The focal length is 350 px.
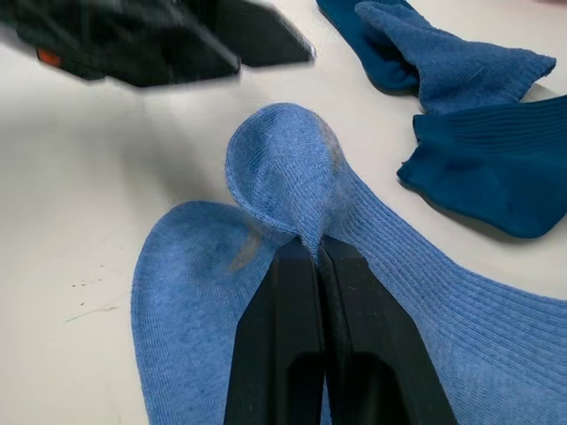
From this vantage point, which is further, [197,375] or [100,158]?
[100,158]

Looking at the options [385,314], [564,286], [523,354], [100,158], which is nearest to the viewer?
[385,314]

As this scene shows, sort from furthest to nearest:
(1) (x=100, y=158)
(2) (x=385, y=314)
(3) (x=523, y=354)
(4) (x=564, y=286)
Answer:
(1) (x=100, y=158), (4) (x=564, y=286), (3) (x=523, y=354), (2) (x=385, y=314)

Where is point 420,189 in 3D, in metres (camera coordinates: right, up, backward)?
(0.073, 0.012, -0.185)

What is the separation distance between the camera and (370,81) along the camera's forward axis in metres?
0.26

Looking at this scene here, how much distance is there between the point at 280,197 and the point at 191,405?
0.08 meters

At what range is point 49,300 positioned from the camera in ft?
0.52

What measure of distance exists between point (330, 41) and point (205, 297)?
257 millimetres

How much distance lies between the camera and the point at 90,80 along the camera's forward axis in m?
0.15

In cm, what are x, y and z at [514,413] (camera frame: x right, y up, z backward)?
(6.7, -5.8, -9.9)

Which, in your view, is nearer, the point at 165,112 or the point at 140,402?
the point at 140,402

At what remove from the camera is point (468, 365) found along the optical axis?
0.11 meters

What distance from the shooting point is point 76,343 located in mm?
145

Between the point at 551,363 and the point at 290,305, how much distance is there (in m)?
0.10

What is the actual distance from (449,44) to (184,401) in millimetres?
254

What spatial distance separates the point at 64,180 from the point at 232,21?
0.14 m

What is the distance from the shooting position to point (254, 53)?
0.16 metres

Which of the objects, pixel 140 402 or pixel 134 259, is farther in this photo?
pixel 134 259

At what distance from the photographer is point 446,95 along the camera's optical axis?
0.23 metres

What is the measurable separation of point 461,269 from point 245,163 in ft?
0.30

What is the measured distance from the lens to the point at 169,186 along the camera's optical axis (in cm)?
19.9

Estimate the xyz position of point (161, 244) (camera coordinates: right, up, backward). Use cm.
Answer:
(-5.8, -1.6, -16.4)

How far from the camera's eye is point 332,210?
4.17 inches
